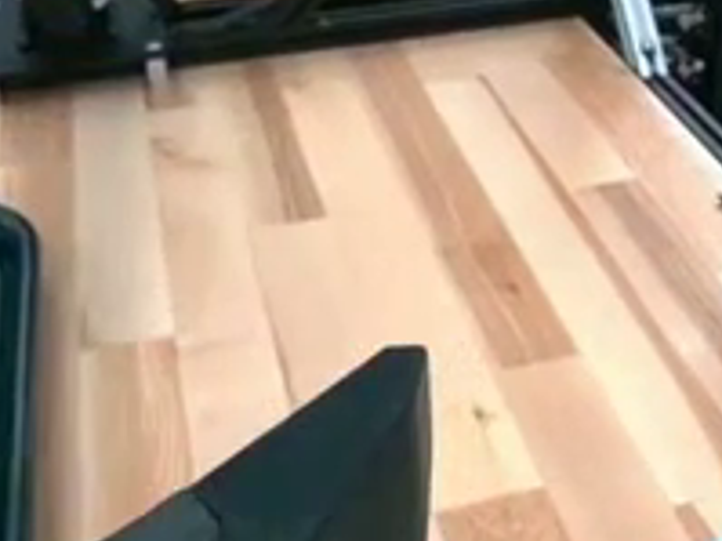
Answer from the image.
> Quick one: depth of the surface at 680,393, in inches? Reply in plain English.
The scene depth at the surface at 680,393 is 20.0 inches.
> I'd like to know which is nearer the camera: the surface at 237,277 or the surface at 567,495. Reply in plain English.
Depth-wise, of the surface at 237,277 and the surface at 567,495, the nearer is the surface at 567,495.
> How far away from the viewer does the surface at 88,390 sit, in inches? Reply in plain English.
The scene depth at the surface at 88,390 is 21.5 inches.
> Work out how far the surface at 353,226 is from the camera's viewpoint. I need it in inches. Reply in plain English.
Measured from the camera, the surface at 353,226 is 25.1 inches away.
